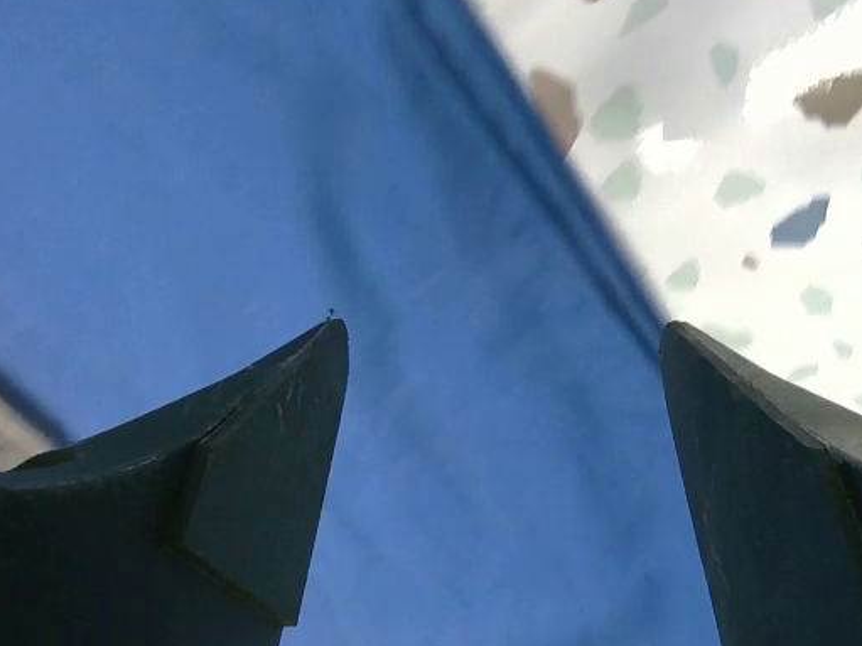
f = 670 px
what sideways move puts the gripper in line with the blue cloth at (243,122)?
Left: 3.3 in
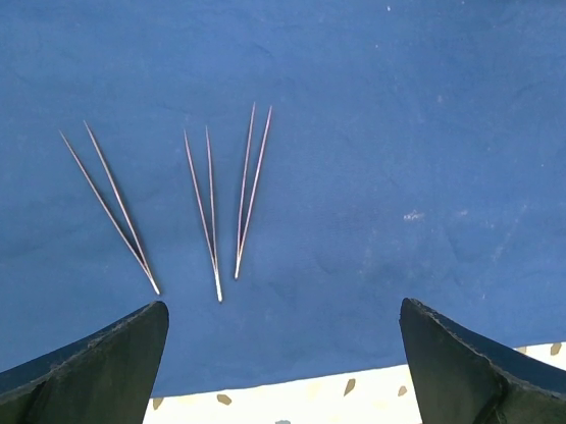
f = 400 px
what sideways move puts the gripper in line with the tweezers at (135,247)?
Left: 4.6 in
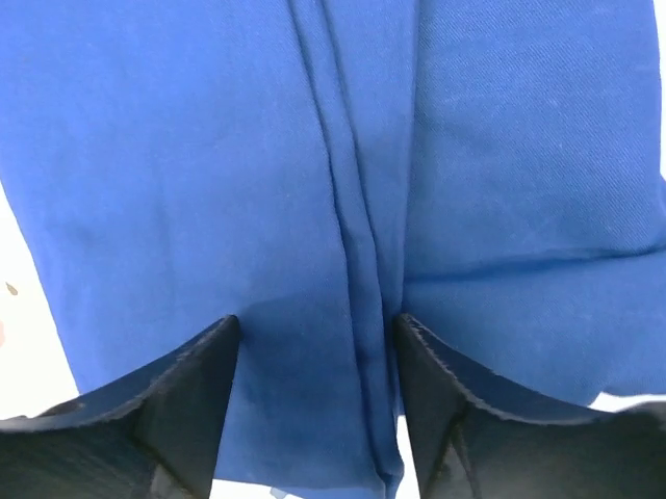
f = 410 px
what sideways move puts the gripper in line with the blue cloth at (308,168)?
Left: 0.1 in
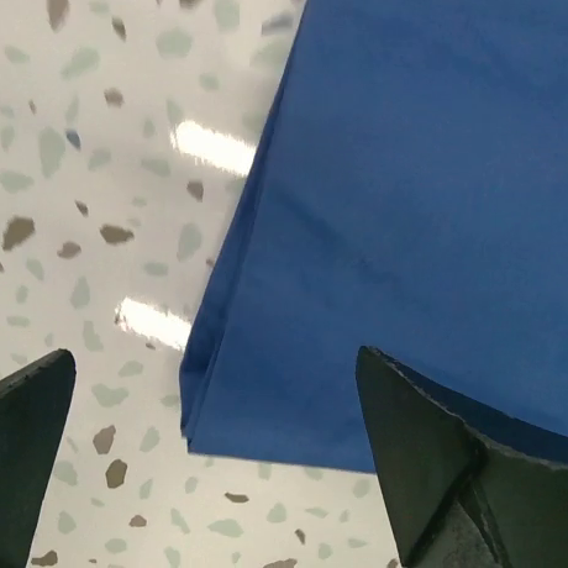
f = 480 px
what sideways move puts the gripper in line with the blue cloth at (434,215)?
Right: 4.2 in
